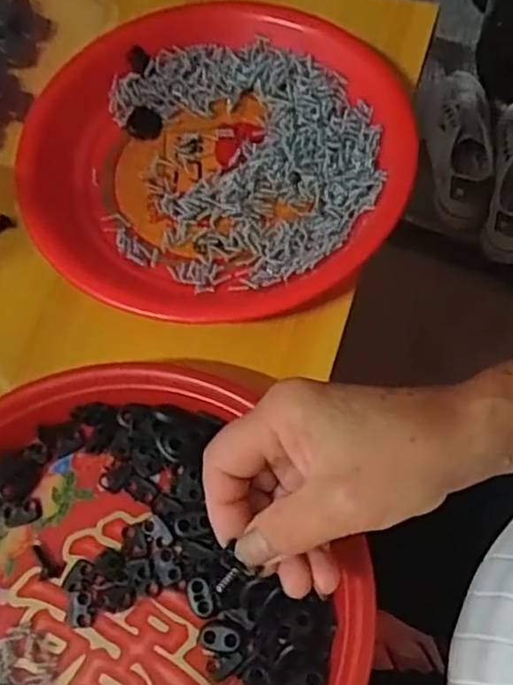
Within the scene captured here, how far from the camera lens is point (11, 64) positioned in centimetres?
49.5

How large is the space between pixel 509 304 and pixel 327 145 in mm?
708

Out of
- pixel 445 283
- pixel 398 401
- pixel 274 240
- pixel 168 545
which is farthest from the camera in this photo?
pixel 445 283

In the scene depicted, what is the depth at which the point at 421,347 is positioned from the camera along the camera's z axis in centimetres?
114.3

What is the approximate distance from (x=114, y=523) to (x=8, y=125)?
275mm

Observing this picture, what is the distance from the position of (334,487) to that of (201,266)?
7.82 inches

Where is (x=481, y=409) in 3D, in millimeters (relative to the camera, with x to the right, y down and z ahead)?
(88, 26, 257)

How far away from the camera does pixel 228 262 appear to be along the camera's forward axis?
0.406m

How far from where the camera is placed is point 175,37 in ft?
1.560

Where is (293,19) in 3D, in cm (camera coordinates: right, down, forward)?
(2.6, -20.5, 46.8)

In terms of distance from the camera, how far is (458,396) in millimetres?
260

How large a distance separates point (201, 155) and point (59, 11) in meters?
0.174

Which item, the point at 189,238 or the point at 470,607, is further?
the point at 189,238

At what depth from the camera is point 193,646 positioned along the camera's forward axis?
1.025 feet

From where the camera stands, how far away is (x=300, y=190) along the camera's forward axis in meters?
0.421

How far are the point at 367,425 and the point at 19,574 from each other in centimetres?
20.3

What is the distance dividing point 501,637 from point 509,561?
44 millimetres

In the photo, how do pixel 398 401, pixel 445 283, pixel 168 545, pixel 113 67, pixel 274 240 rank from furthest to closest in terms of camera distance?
pixel 445 283 → pixel 113 67 → pixel 274 240 → pixel 168 545 → pixel 398 401

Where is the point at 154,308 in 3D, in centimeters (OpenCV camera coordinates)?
(-5.4, -1.7, 37.8)

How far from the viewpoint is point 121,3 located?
52.8cm

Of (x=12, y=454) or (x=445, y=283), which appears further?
(x=445, y=283)

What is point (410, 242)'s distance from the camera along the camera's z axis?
1.003 metres
